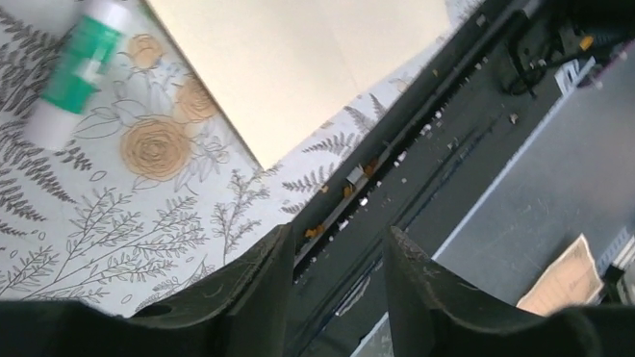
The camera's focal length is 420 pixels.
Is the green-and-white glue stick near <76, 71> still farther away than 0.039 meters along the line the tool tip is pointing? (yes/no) yes
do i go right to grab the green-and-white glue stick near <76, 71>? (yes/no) no
